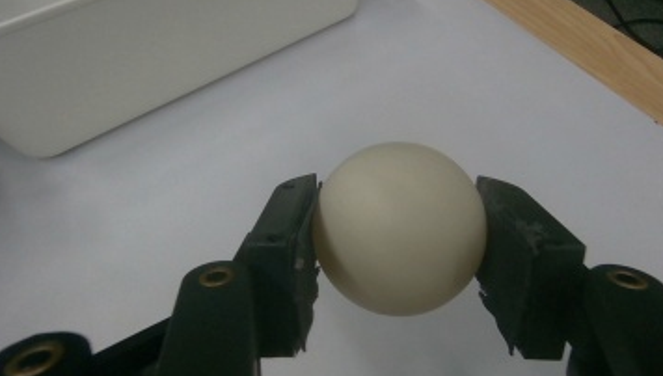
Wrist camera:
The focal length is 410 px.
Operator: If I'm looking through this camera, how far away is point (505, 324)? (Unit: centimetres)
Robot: The depth is 8.0 cm.
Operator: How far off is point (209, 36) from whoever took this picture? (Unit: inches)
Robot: Its depth is about 10.4 in.
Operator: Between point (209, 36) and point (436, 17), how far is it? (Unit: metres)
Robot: roughly 0.192 m
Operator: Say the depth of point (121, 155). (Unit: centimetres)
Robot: It's 27.3 cm away.
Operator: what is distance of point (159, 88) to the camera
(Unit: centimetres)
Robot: Roughly 27.2 cm.
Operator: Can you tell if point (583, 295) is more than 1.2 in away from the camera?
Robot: yes
